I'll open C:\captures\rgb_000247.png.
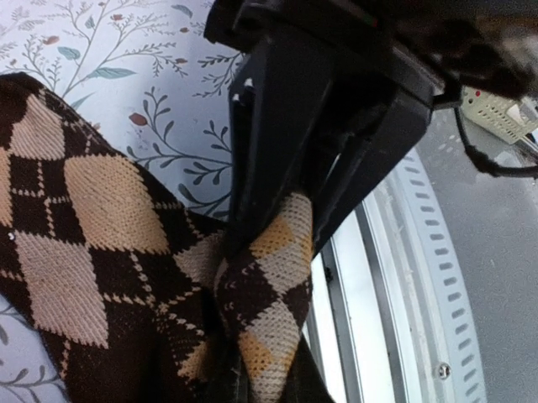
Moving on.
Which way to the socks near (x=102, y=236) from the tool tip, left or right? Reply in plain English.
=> Left, no doubt.
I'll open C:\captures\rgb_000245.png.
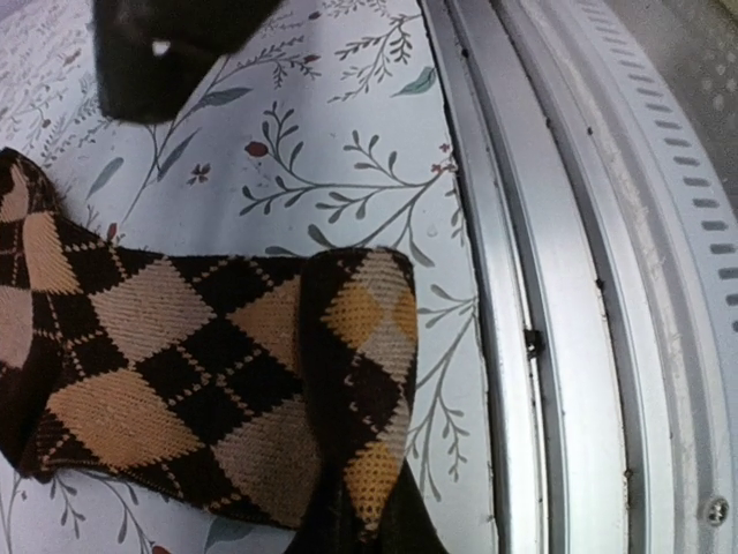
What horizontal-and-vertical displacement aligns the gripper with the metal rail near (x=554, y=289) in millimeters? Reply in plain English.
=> Just 60 mm to the right and 32 mm up.
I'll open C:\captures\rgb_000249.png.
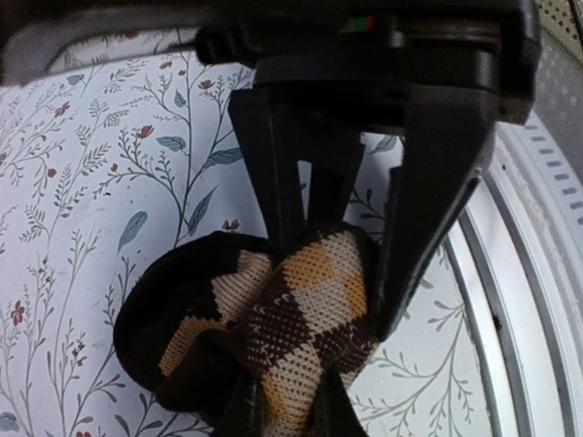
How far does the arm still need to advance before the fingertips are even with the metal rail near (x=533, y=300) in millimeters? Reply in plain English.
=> Still 26 mm.
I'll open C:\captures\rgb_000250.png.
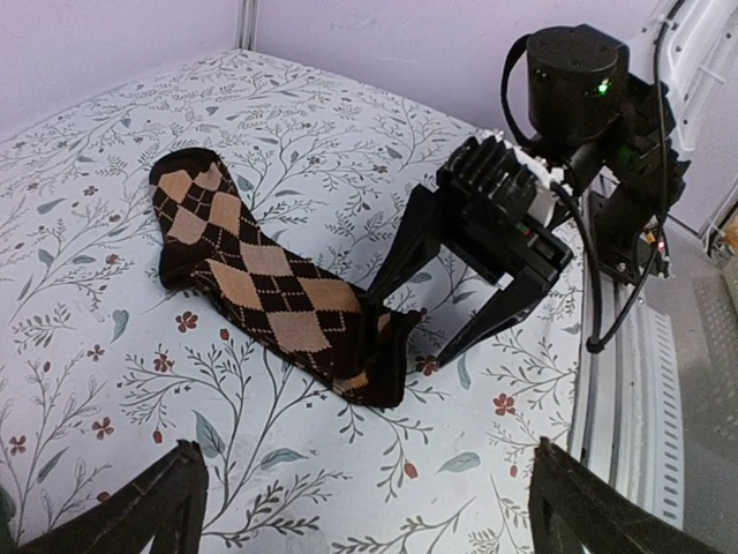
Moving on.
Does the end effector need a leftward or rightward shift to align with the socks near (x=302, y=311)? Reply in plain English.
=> For the socks near (x=302, y=311), it's left.
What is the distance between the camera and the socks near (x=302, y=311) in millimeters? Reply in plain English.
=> Around 264 mm.
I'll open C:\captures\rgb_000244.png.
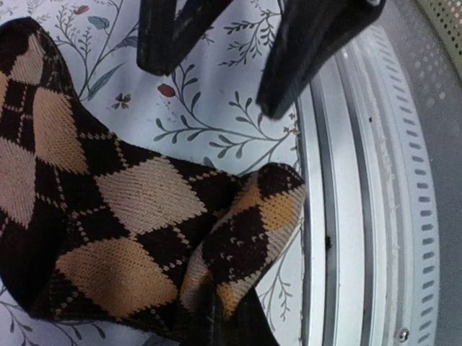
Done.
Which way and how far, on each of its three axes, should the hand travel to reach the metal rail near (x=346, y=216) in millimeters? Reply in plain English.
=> Looks like 68 mm to the right, 7 mm up and 44 mm forward.
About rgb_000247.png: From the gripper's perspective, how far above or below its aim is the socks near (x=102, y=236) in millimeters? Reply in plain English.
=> Should be 35 mm up.
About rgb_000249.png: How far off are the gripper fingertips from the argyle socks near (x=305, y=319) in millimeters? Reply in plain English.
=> 28 mm.
